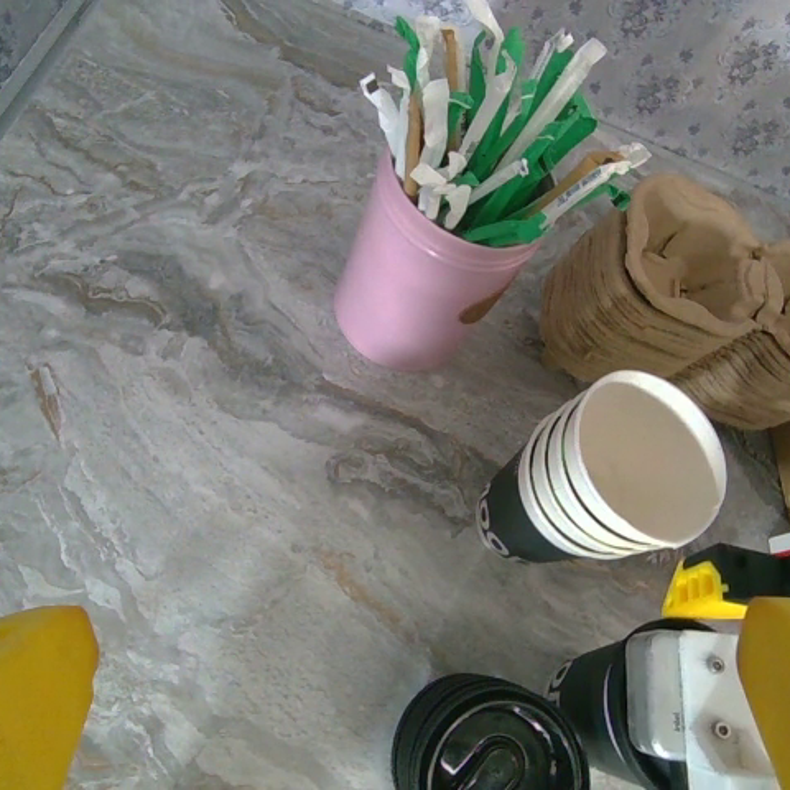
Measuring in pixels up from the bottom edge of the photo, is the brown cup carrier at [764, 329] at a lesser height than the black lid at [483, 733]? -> no
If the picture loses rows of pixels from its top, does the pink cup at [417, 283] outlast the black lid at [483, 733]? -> no
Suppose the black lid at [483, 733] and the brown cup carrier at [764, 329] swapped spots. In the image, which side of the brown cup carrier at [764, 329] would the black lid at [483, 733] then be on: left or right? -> right
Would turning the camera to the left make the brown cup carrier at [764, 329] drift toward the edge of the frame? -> yes
